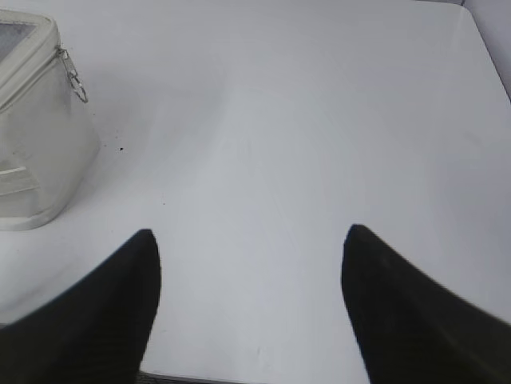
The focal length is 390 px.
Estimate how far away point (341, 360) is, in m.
0.32
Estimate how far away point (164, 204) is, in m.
0.40
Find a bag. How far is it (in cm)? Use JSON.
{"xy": [36, 136], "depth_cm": 32.5}
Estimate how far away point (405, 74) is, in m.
0.53
